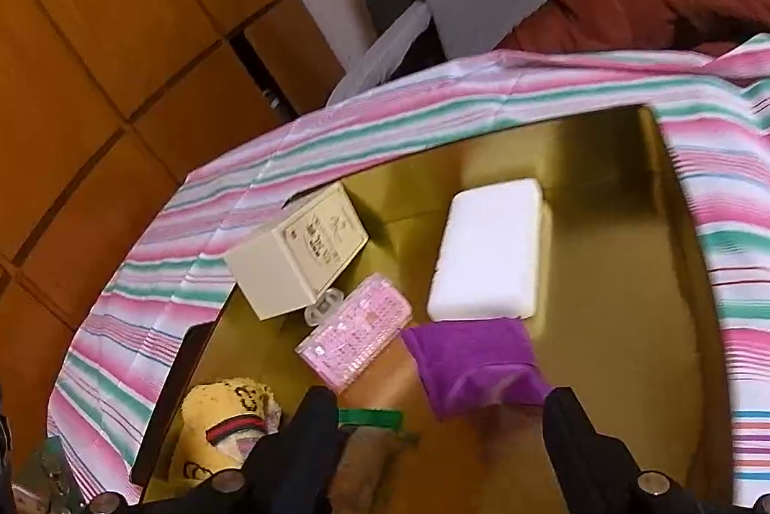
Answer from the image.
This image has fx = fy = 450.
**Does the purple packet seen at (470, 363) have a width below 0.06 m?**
Yep.

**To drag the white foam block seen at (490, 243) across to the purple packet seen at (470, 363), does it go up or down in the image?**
Down.

